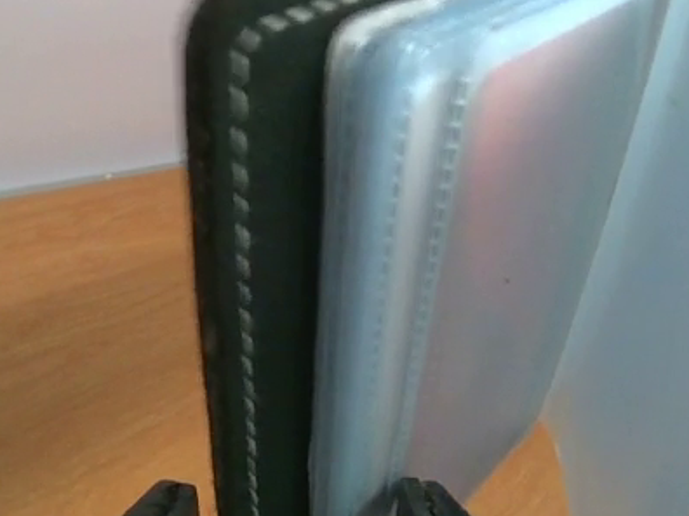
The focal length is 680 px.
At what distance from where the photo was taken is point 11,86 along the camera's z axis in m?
0.637

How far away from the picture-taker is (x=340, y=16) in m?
0.064

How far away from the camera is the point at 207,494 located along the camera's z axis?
1.517ft

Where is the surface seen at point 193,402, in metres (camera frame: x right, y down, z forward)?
(-0.119, 0.114, 0.527)

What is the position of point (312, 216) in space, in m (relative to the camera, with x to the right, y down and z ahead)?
(-0.003, -0.004, 0.071)

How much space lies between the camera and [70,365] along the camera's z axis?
0.510 meters

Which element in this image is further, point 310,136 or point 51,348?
point 51,348

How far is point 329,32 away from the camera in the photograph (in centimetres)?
6.4

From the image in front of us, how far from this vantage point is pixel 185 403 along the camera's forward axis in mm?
523

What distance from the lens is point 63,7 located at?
636mm

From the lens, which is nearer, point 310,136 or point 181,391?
point 310,136

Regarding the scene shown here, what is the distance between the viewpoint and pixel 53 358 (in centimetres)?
51.0

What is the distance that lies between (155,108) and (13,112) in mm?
185

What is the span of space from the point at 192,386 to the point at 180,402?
0.86 inches

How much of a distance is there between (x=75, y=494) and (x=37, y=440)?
0.051 metres

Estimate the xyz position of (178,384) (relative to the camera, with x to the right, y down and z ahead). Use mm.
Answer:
(-134, 102, 536)

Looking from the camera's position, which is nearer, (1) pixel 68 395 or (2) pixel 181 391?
(1) pixel 68 395

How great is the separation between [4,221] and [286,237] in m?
0.644

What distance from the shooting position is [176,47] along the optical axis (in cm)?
77.7

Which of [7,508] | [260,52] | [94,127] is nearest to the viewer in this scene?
[260,52]

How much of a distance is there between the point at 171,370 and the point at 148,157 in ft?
1.251

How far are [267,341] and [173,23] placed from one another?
0.757 meters

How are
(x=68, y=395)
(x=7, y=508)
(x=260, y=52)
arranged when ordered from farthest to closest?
(x=68, y=395) > (x=7, y=508) > (x=260, y=52)
